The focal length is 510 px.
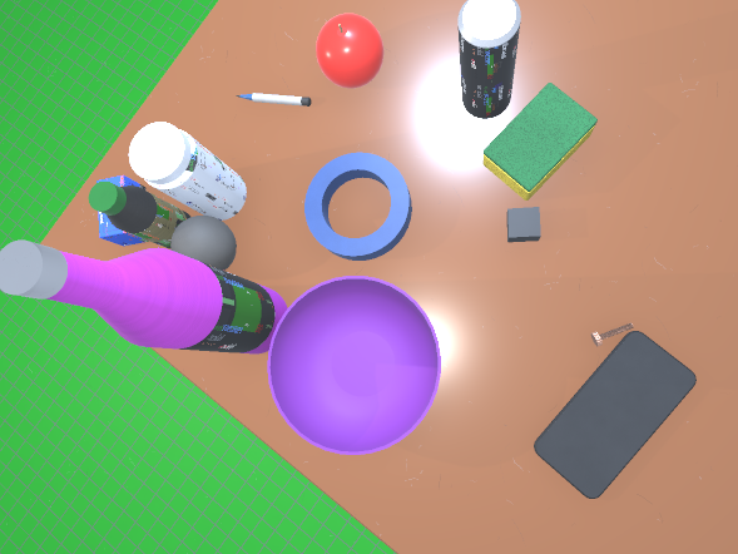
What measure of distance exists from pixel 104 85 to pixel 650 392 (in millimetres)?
1557

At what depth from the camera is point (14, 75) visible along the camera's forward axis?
5.082 ft

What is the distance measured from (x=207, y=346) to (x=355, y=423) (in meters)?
0.171

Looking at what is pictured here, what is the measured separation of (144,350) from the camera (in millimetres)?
1312

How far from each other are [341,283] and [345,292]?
0.015m

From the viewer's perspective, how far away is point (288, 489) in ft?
3.850

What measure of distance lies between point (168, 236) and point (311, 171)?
0.173 m

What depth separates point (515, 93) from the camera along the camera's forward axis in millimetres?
558

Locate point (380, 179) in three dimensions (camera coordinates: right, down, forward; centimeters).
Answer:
(1.3, -10.6, 55.9)

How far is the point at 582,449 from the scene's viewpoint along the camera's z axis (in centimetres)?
47.2

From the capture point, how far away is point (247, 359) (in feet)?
1.865

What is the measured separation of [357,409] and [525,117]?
34.5 centimetres

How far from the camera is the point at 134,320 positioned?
14.07 inches

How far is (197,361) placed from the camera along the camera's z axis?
0.580 metres

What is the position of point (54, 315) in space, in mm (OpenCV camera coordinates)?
(-824, 102, 1384)

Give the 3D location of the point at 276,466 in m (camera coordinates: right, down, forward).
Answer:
(-0.217, 0.446, 1.189)

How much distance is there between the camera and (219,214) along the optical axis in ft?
1.904

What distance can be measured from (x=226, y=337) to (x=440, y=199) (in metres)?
0.266
